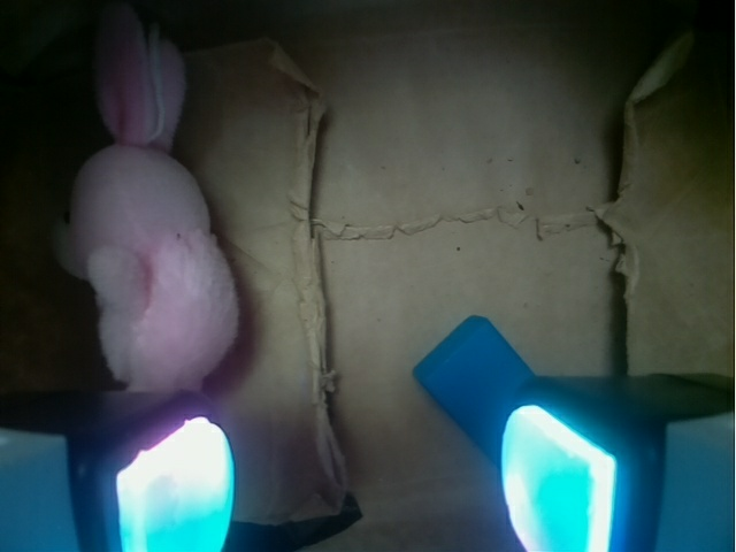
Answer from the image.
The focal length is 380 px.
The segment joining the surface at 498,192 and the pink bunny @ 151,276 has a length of 0.108 m.
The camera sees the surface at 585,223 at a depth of 0.128 m.
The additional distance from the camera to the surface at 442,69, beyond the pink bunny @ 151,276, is 0.036 m.
